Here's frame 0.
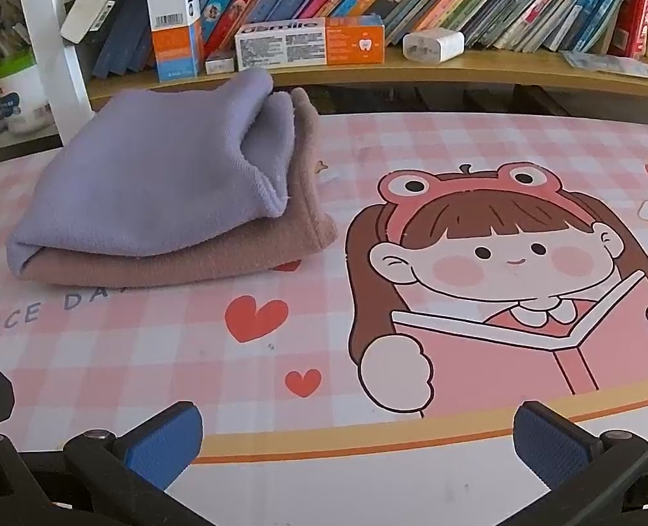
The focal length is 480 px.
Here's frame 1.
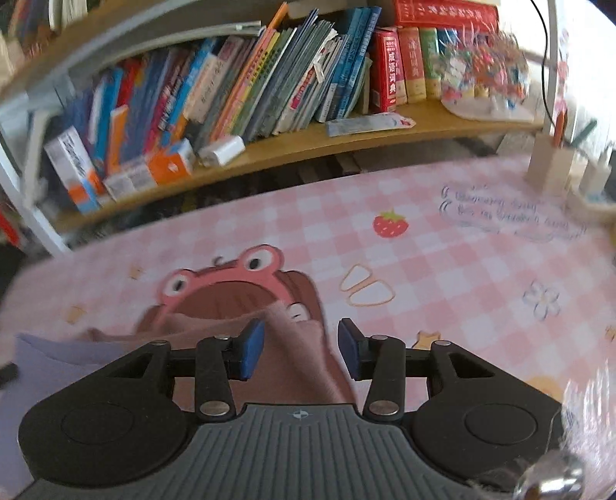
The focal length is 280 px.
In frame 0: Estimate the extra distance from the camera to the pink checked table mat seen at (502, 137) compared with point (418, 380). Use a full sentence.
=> The difference in camera distance, the pink checked table mat seen at (502, 137) minus point (418, 380), is 18.4 centimetres.
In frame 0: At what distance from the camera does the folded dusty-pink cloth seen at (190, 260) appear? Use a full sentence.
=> The distance between the lens and the folded dusty-pink cloth seen at (190, 260) is 26.3 centimetres.
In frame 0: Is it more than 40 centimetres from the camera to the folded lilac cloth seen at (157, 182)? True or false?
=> False.
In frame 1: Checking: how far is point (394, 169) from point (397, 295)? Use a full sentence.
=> A string stretched from point (394, 169) to point (397, 295) would measure 20.5 centimetres.
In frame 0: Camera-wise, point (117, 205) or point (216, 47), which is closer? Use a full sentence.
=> Comparing how far point (117, 205) and point (216, 47) are from the camera, the nearer is point (117, 205).
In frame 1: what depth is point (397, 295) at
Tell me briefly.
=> Point (397, 295) has a depth from the camera of 22.9 centimetres.
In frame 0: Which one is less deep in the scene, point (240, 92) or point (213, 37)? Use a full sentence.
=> From the camera's viewpoint, the closer of point (240, 92) and point (213, 37) is point (240, 92).
